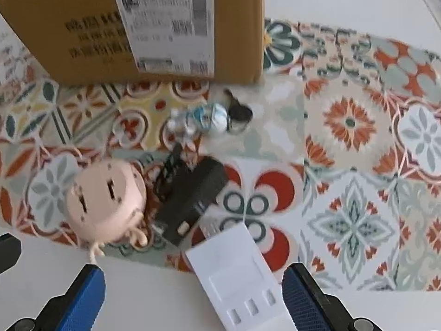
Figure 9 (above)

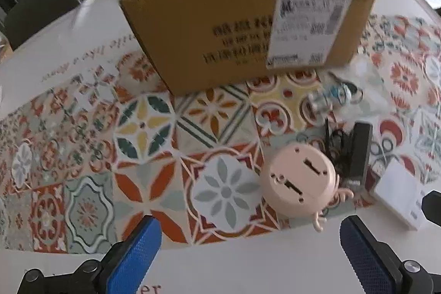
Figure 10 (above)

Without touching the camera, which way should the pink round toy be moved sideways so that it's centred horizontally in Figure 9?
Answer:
right
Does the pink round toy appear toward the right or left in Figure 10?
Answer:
right
